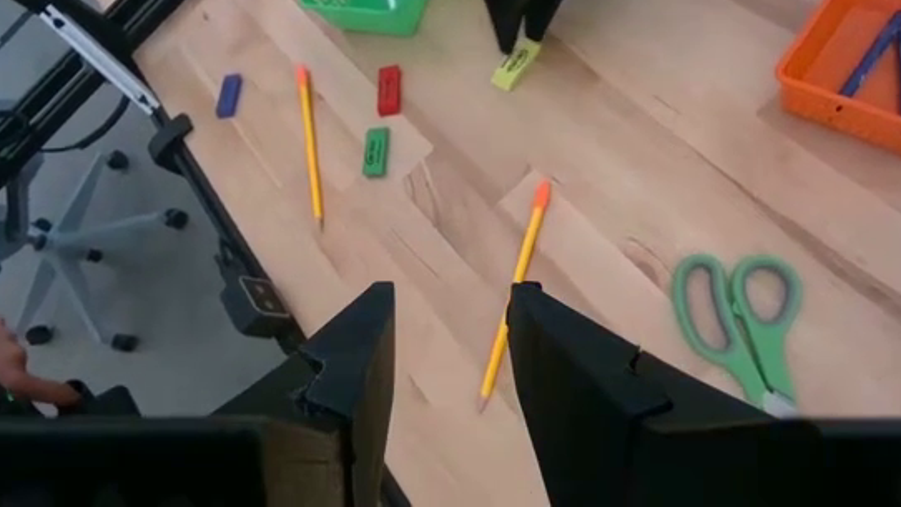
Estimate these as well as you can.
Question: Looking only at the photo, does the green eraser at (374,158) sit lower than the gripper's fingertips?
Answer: no

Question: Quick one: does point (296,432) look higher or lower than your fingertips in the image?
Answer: lower

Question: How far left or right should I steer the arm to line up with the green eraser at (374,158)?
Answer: left 4.1cm

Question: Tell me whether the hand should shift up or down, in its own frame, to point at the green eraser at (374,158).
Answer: down

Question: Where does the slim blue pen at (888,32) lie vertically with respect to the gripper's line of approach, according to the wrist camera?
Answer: up 4.2cm

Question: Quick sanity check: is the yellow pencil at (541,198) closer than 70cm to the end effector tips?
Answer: yes

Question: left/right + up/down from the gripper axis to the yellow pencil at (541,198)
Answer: right 9.5cm / down 8.5cm

